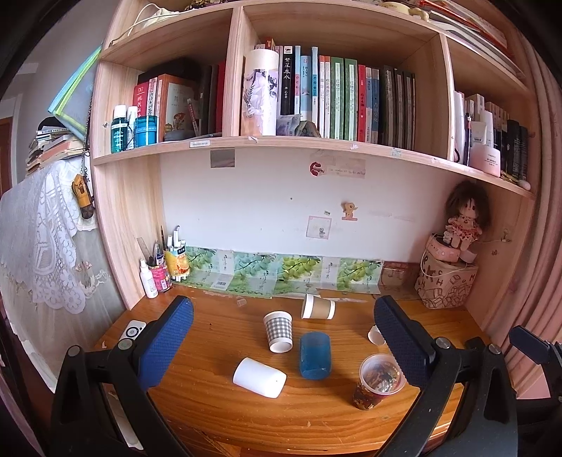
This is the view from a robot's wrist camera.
### So how far away from us is point column 175, row 133 in this picture? Round it. Reply in plain English.
About 47 cm from the camera.

### So how far away from us is point column 155, row 314 in this picture? Round it. Reply in plain English.
About 53 cm from the camera.

### So how far away from us is point column 327, row 279 in this picture? Round it. Reply in plain English.
About 73 cm from the camera.

### So how far away from us is point column 312, row 234 in this picture? Round it. Reply in plain English.
About 68 cm from the camera.

### So how far away from us is point column 220, row 333 in this picture? Round it. Reply in plain English.
About 50 cm from the camera.

